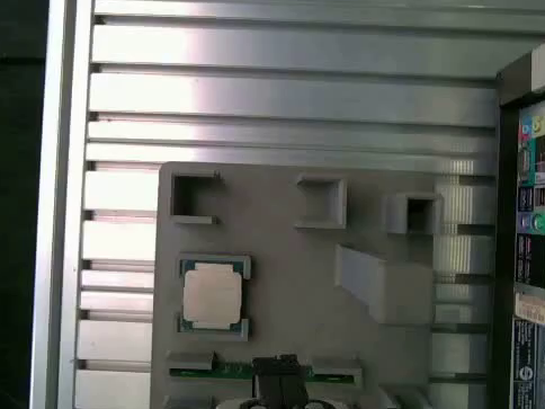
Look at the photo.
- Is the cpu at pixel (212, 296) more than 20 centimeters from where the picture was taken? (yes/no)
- yes
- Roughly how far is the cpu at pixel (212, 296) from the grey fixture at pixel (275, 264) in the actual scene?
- 6 centimeters
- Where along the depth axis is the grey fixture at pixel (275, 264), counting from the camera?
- 35 centimeters
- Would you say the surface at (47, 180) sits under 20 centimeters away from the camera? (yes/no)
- no
